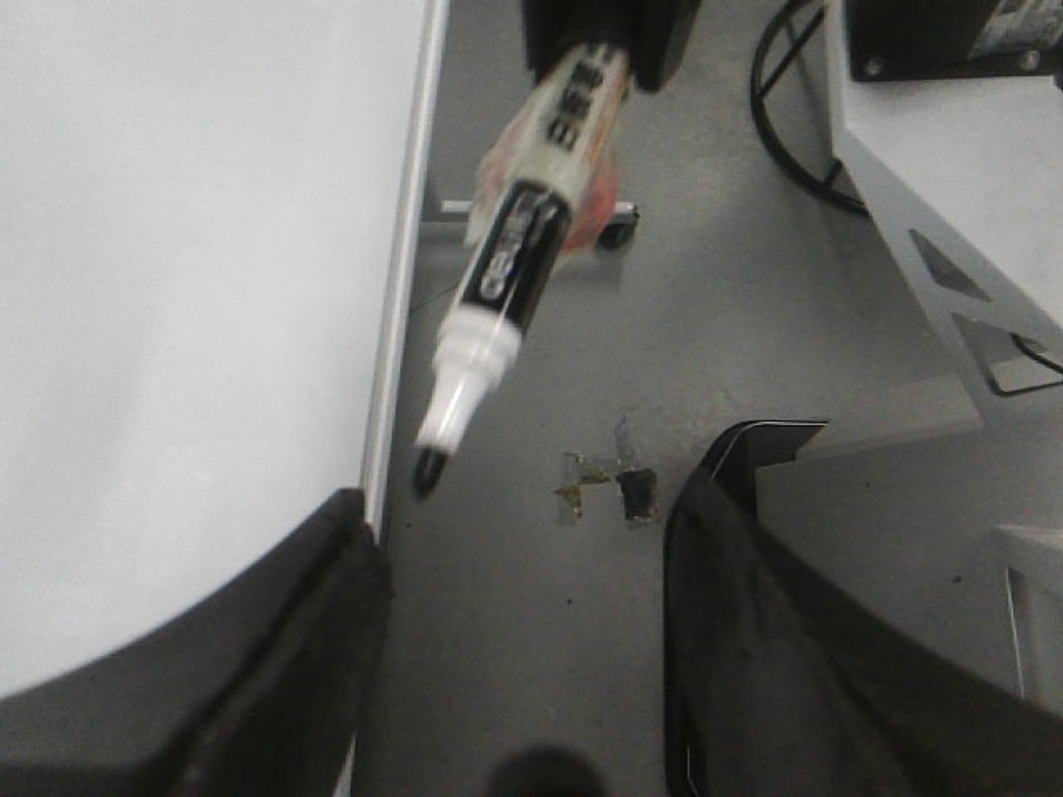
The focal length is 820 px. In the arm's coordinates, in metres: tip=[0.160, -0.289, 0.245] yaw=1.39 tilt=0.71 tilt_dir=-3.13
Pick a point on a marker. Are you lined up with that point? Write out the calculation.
Marker: at (562, 145)
Going straight down, the gripper lands at: (632, 651)
Error right in the picture: about 0.003 m
Error up in the picture: about 0.084 m
Picture right, in the arm's axes = (cos(yaw), sin(yaw)) = (cos(1.39), sin(1.39)) = (0.180, 0.984)
Picture up, in the arm's axes = (-sin(yaw), cos(yaw)) = (-0.984, 0.180)
Move = error right * picture right + error up * picture up = 0.003 * (0.180, 0.984) + 0.084 * (-0.984, 0.180) = (-0.082, 0.018) m
Goal = tip + move = (0.160, -0.289) + (-0.082, 0.018) = (0.078, -0.271) m
Distance to move = sqrt((-0.082)^2 + 0.018^2) = 0.084 m
Lined up (within 0.02 m)? 0.084 >= 0.02, so no
